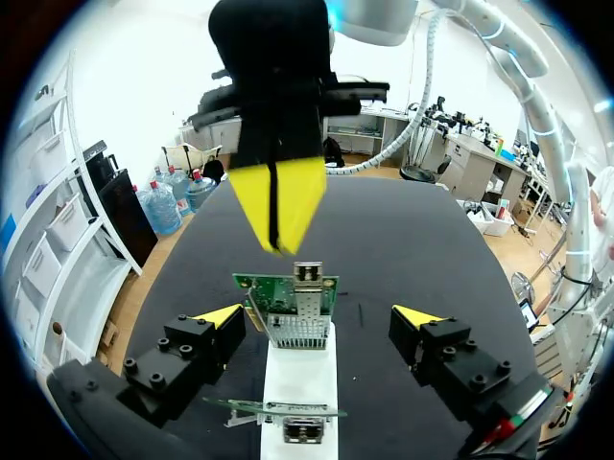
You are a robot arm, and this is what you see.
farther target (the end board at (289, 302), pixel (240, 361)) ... Pixel (240, 361).
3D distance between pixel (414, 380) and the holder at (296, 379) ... 14.2 cm.
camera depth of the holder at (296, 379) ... 17.9 cm.
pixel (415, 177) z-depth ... 142.7 cm.
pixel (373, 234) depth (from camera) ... 37.4 cm.
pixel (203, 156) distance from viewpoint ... 165.8 cm.
